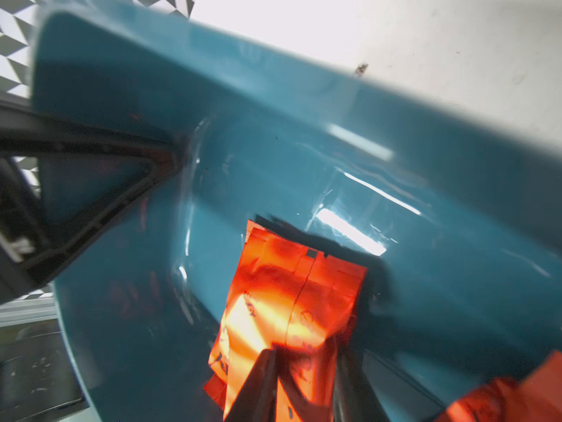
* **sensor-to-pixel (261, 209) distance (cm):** 12
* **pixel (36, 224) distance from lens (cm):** 9
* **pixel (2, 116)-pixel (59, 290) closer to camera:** pixel (2, 116)
